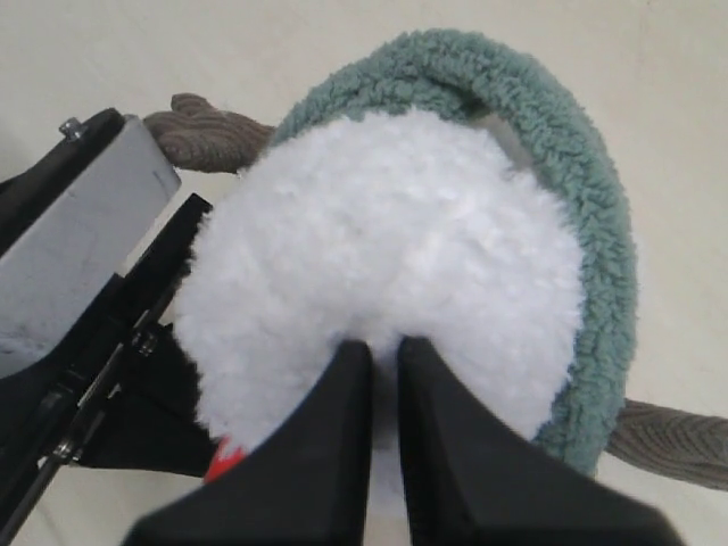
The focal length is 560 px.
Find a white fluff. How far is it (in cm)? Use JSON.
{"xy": [378, 230], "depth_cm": 11.6}
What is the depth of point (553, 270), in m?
0.12
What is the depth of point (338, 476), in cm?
6.7
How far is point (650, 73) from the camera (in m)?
0.30
